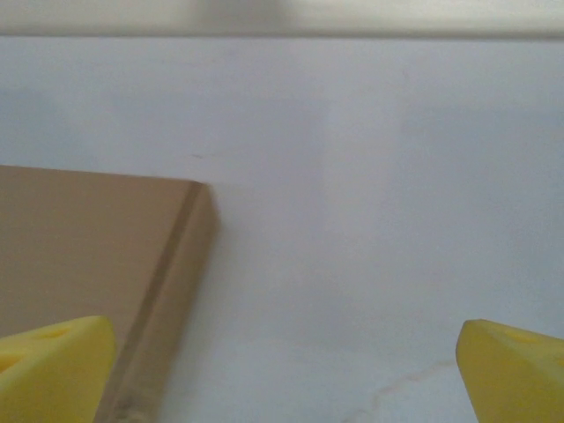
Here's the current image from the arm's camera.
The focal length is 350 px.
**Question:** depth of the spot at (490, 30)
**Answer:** 43.7 cm from the camera.

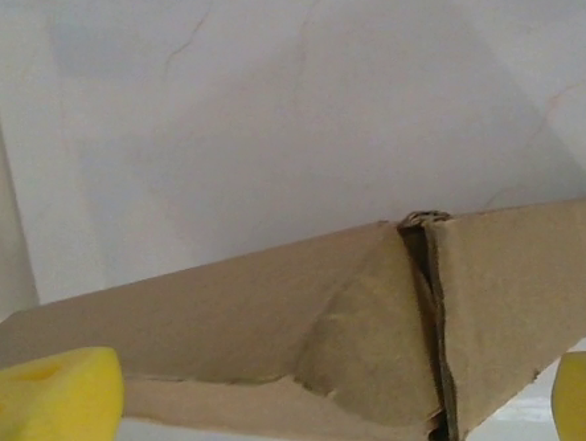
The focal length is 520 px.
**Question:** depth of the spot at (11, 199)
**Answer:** 78.2 cm from the camera.

